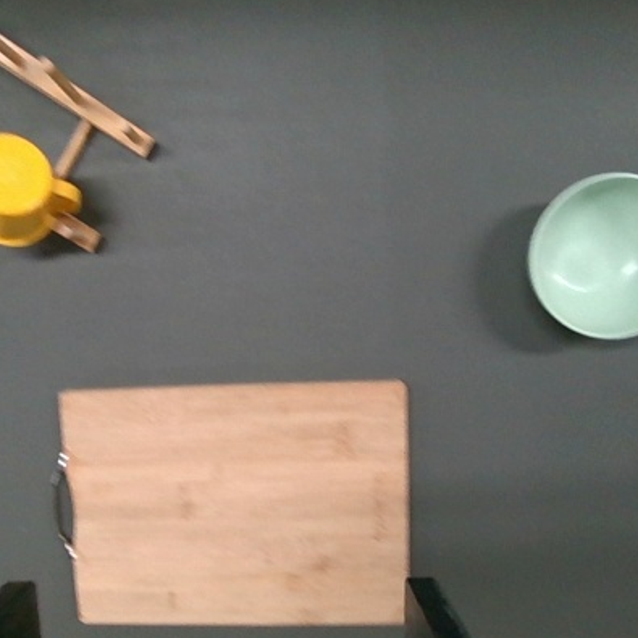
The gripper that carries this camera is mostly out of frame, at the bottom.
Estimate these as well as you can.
- Along the viewing direction, how far away is the wooden cutting board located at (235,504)? Report lengths in cm.
- about 60.9 cm
